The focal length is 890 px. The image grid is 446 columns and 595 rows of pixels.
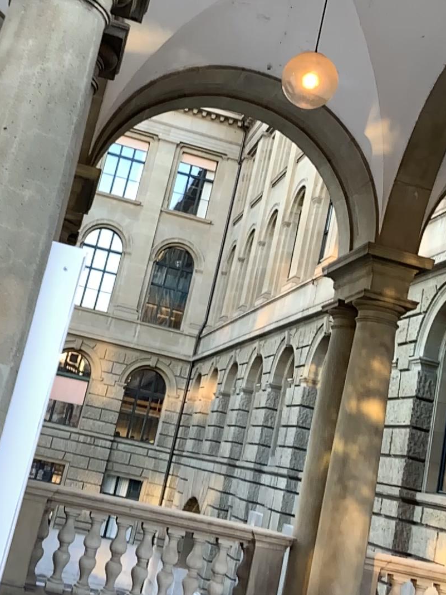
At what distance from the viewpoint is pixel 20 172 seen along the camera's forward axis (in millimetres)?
2963

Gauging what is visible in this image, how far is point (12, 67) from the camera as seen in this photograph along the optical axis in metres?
2.99

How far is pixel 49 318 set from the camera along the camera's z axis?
324 centimetres

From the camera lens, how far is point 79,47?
3.04m

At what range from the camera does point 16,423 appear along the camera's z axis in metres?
3.03
